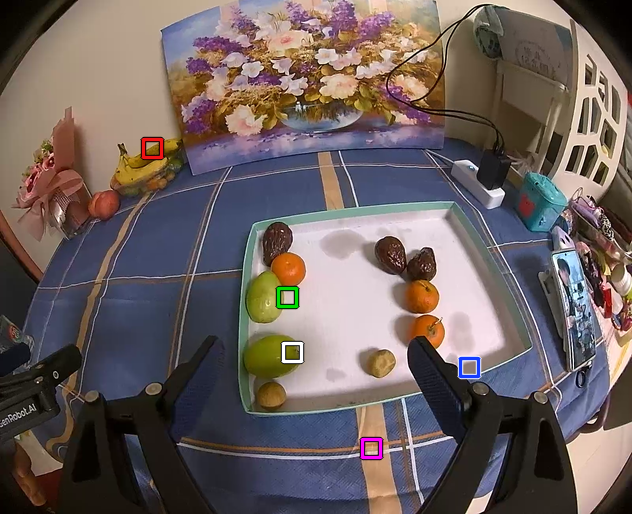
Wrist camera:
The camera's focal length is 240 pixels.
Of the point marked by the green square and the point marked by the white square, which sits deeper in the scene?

the point marked by the green square

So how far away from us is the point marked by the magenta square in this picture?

0.165 meters

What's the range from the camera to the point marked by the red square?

0.426 meters

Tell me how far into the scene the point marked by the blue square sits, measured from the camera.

0.196 meters

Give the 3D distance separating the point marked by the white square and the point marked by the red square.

0.562 meters

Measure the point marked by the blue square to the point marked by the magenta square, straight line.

0.125 meters

